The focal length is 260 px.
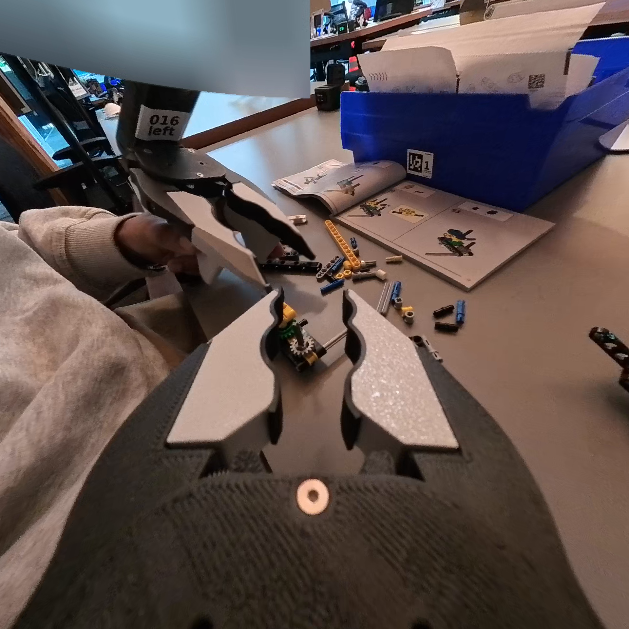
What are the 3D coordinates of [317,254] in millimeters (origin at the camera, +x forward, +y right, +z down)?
(298, 4, -68)

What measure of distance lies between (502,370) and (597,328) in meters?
0.051

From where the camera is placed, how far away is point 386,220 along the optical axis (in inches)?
12.22

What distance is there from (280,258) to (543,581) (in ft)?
0.930

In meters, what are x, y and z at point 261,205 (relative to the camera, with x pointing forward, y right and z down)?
(0.236, -0.047, -0.098)

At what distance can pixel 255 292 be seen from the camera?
272mm

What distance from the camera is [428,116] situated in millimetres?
293

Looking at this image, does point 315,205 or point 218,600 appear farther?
point 315,205

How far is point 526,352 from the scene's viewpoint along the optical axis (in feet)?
0.585

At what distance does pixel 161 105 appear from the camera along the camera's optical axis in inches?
7.74

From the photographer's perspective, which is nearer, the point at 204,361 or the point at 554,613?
the point at 554,613

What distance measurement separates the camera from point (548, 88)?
21.1 centimetres

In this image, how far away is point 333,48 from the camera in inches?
88.42

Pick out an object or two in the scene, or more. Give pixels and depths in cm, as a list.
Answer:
- sub-assembly (301, 343): 18.7 cm

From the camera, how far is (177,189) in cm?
20.6

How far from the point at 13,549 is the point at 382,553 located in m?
0.166

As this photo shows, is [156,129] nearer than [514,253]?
Yes

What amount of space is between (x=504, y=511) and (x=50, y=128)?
19.106 feet
